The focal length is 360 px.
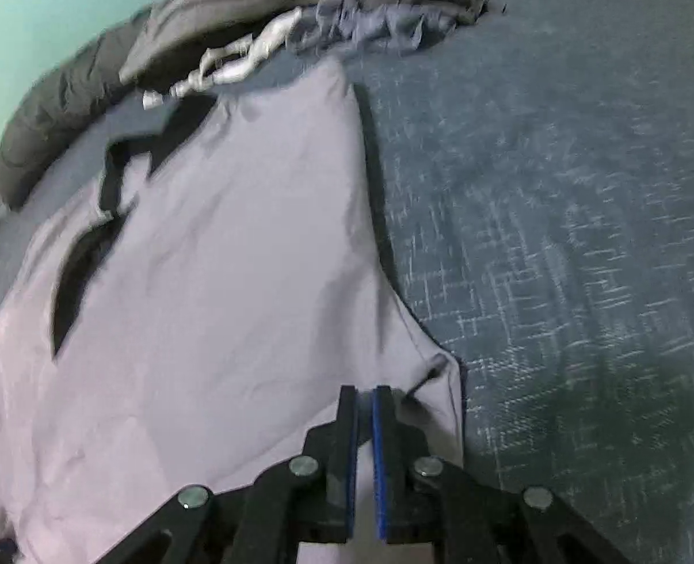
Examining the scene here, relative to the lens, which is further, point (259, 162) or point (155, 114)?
point (155, 114)

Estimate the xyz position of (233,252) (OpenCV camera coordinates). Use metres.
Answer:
(-0.057, -0.015, 0.172)

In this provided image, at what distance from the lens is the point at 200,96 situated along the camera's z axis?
313 mm

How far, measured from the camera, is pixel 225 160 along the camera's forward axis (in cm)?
23.7

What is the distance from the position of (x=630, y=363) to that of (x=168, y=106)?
593 mm

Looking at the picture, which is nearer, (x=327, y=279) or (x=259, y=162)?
(x=327, y=279)

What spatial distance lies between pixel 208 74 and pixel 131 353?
0.434 meters

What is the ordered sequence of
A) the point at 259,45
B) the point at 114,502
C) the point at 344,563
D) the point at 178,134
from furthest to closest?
the point at 259,45
the point at 178,134
the point at 114,502
the point at 344,563

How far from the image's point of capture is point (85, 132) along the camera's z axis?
642 mm

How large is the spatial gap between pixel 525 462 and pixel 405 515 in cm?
6.8

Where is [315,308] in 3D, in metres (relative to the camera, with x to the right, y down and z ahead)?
(-0.012, 0.010, 0.137)

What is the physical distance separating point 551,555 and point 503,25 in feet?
1.316

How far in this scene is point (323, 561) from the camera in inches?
3.85

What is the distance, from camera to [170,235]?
202mm

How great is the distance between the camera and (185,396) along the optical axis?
5.68 inches

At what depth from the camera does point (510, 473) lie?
4.09 inches

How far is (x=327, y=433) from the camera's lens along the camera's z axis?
0.306 feet

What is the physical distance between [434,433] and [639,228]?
0.136 metres

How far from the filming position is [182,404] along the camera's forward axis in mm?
143

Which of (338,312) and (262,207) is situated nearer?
(338,312)

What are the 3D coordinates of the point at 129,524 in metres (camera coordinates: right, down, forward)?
(-0.116, 0.123, 0.125)

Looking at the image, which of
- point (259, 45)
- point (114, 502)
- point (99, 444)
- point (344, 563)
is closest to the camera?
point (344, 563)
